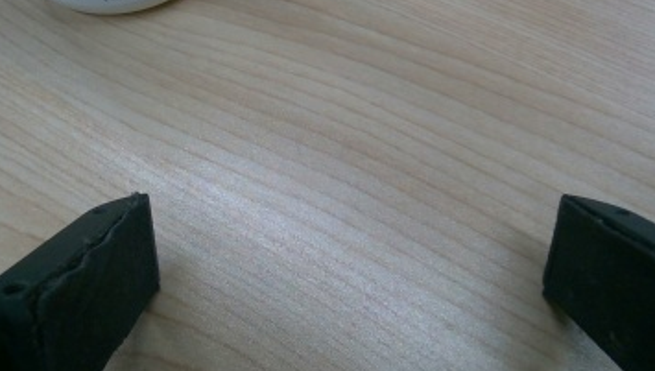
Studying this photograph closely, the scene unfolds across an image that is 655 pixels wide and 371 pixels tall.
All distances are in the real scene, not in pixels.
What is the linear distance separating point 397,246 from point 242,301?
4.0 cm

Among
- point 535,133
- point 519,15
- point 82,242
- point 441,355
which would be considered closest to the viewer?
point 82,242

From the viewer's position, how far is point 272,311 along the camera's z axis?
0.09m

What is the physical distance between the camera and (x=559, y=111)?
12.0 cm

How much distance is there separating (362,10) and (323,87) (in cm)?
3.7

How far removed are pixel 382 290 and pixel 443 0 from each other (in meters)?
0.10

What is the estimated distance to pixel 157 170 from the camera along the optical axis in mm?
109

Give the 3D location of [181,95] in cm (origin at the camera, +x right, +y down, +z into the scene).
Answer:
(-4.5, -2.8, 12.1)

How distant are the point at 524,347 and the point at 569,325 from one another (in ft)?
0.04

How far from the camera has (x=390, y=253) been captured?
9.9cm

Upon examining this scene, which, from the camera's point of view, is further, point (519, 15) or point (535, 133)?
point (519, 15)

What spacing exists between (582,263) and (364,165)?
0.06m

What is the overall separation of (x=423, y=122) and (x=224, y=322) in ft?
0.25

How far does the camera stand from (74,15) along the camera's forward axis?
0.445 ft

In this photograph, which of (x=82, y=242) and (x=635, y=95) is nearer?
(x=82, y=242)

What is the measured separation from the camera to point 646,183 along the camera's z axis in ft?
0.36

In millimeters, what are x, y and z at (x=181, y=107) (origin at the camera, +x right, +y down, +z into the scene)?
(-44, -23, 118)

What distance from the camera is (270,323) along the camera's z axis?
0.09 m

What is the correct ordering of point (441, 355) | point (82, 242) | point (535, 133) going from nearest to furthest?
point (82, 242) → point (441, 355) → point (535, 133)

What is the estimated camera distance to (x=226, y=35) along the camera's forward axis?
0.13 metres

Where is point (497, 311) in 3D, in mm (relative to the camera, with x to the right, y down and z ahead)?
(39, 29, 93)

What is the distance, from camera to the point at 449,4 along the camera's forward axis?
0.14 meters

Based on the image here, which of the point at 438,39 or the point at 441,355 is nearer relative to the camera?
the point at 441,355
